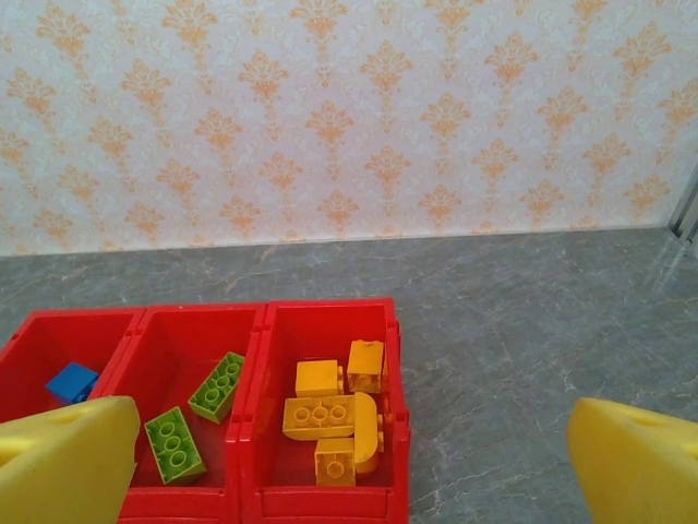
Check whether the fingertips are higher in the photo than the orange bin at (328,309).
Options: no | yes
no

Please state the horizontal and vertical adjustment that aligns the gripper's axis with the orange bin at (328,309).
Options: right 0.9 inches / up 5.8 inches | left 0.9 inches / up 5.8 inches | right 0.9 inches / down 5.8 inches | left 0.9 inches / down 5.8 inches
left 0.9 inches / down 5.8 inches

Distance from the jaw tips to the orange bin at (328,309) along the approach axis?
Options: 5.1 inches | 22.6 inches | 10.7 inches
10.7 inches

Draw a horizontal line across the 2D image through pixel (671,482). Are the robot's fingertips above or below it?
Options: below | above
above

